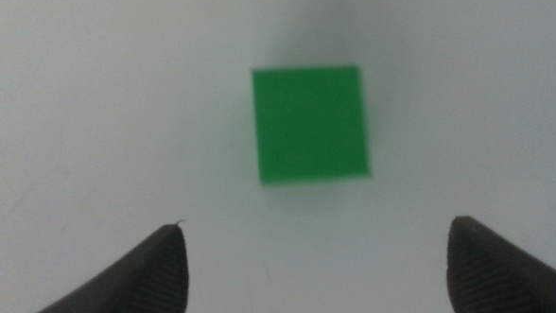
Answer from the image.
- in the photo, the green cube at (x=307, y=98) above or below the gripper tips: above
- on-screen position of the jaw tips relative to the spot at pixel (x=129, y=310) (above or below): above
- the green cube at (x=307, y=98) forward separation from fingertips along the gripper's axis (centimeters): 9
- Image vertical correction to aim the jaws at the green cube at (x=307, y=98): up
